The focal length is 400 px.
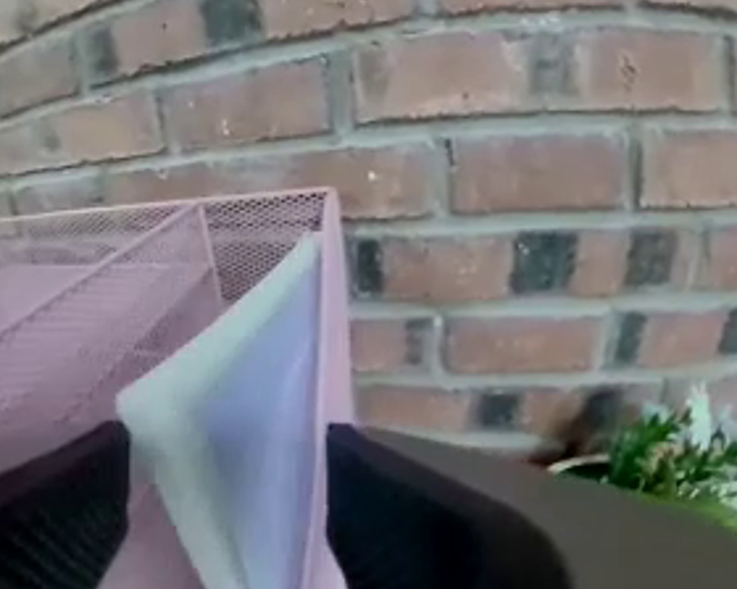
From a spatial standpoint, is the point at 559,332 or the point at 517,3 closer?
the point at 517,3

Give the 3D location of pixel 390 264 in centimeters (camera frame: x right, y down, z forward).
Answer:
(1.5, -2.0, 27.0)

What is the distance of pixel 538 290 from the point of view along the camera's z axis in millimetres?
274

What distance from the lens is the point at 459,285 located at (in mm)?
275

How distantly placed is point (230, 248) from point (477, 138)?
175mm

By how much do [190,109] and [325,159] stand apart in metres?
0.097

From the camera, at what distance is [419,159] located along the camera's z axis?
0.237 m

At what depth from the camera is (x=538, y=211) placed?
0.250 meters

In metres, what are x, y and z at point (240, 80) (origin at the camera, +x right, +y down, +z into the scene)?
(-0.072, -0.133, 0.214)

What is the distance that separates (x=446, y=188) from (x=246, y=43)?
0.151 metres

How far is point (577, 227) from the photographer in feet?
0.833

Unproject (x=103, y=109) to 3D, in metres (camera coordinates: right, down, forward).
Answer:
(-0.185, -0.135, 0.221)

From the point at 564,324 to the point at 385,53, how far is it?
21.2cm

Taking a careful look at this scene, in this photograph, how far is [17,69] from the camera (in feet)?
0.657

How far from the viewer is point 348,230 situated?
10.24 inches

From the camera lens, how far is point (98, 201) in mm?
257

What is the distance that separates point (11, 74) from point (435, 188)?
0.347 metres

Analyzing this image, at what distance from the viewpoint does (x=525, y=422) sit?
1.079 ft

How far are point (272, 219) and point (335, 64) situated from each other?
106 mm

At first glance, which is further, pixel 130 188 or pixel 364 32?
pixel 130 188

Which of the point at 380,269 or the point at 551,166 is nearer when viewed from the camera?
the point at 551,166
